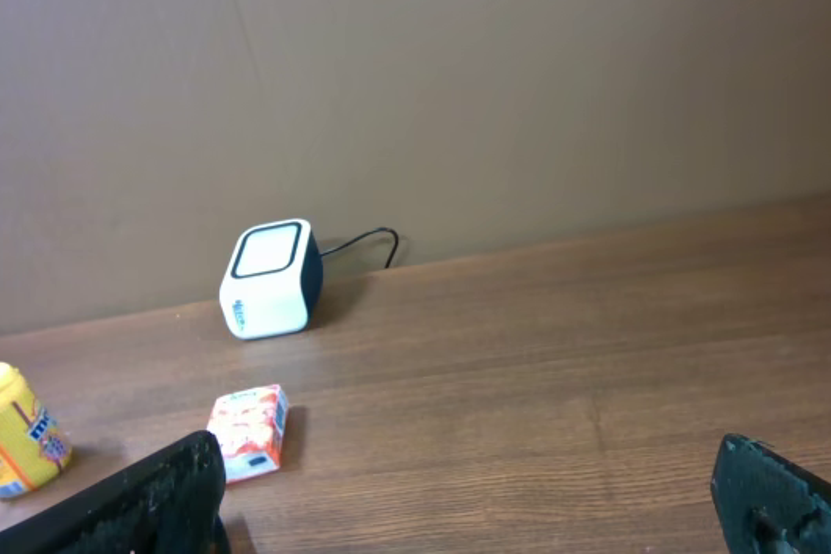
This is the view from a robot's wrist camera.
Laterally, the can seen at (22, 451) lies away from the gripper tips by 13.2 inches left.
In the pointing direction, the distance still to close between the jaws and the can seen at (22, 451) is 8.4 inches.
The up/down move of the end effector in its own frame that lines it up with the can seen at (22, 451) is 8.2 inches down.
